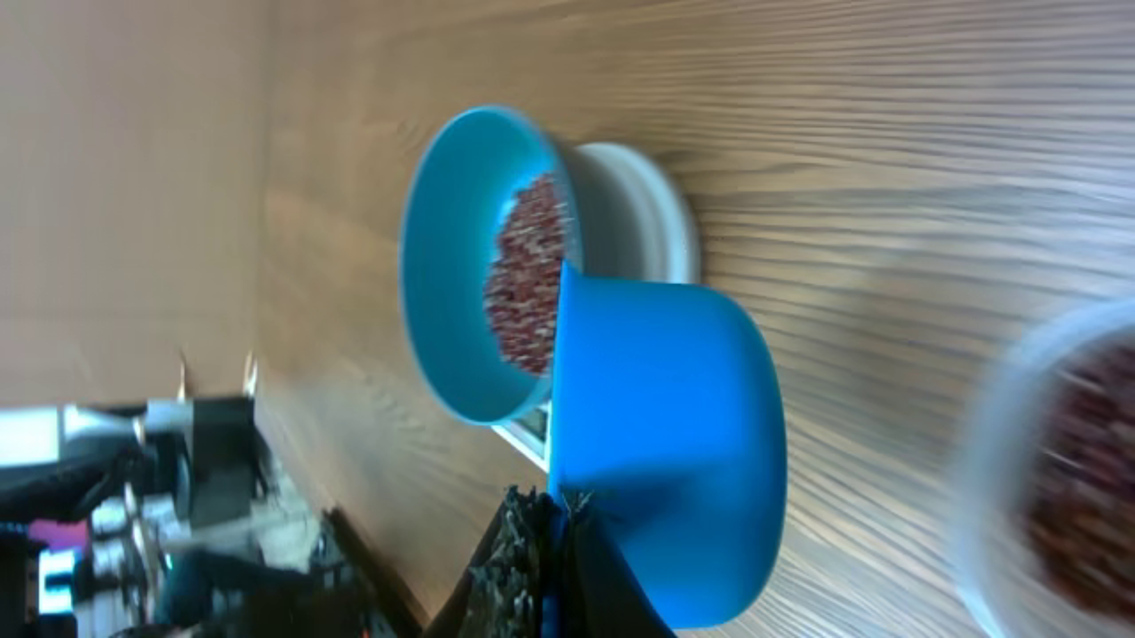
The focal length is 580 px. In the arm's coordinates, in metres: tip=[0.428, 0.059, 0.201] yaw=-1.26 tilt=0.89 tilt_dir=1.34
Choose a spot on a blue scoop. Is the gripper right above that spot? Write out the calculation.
Blue scoop: at (667, 413)
Going straight down, the gripper lands at: (634, 501)
Offset right in the picture ~ 0.001 m
Offset up in the picture ~ 0.016 m
Picture right, in the arm's axes = (cos(yaw), sin(yaw)) = (cos(-1.26), sin(-1.26)) = (0.306, -0.952)
Picture up, in the arm's axes = (-sin(yaw), cos(yaw)) = (0.952, 0.306)
Move = offset right * picture right + offset up * picture up = 0.001 * (0.306, -0.952) + 0.016 * (0.952, 0.306) = (0.016, 0.004) m
Goal = tip + move = (0.428, 0.059) + (0.016, 0.004) = (0.444, 0.063) m
Distance to move = sqrt(0.016**2 + 0.004**2) = 0.016 m
Lined up (within 0.02 m)? 0.016 < 0.02, so yes
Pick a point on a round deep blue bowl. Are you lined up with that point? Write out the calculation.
Round deep blue bowl: at (490, 151)
Going straight down, the gripper lands at: (634, 501)
Offset right in the picture ~ -0.212 m
Offset up in the picture ~ 0.128 m
Picture right, in the arm's axes = (cos(yaw), sin(yaw)) = (cos(-1.26), sin(-1.26)) = (0.306, -0.952)
Picture up, in the arm's axes = (-sin(yaw), cos(yaw)) = (0.952, 0.306)
Move = offset right * picture right + offset up * picture up = -0.212 * (0.306, -0.952) + 0.128 * (0.952, 0.306) = (0.057, 0.241) m
Goal = tip + move = (0.428, 0.059) + (0.057, 0.241) = (0.485, 0.300) m
Distance to move = sqrt(0.057**2 + 0.241**2) = 0.248 m
Lined up (within 0.02 m)? 0.248 >= 0.02, so no
